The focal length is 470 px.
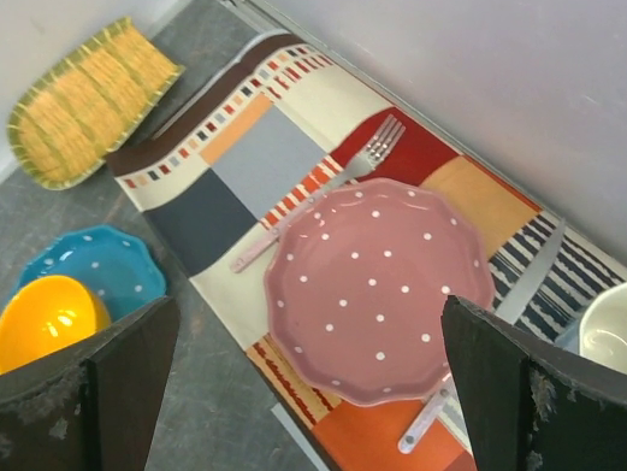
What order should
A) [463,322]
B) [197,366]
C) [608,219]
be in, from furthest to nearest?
[197,366] > [608,219] > [463,322]

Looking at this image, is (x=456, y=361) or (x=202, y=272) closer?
(x=456, y=361)

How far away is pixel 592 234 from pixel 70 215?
54.9 cm

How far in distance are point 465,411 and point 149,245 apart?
17.12 inches

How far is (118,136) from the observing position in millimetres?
520

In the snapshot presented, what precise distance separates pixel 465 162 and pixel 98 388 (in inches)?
16.47

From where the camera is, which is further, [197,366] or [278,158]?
[278,158]

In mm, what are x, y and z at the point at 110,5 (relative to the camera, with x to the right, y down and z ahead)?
(-250, -282, 578)

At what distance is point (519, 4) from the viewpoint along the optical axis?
10.97 inches

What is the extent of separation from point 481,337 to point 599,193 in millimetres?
309

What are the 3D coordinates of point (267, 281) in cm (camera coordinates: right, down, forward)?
(-4.2, 4.2, 43.0)

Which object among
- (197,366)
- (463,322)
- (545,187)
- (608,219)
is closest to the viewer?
(463,322)

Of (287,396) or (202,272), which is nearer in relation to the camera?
(287,396)

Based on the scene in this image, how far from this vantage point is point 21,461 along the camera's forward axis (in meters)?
0.070

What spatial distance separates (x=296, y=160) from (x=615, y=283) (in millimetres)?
308

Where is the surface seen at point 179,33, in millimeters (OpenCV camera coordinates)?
(-168, -254, 592)

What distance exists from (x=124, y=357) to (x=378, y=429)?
31.9cm

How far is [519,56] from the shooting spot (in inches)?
12.34

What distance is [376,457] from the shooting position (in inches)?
14.84

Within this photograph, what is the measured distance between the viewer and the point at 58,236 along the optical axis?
1.777 ft

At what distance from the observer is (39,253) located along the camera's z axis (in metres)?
0.542

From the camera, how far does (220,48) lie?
22.24 inches

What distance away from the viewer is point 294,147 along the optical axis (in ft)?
1.617
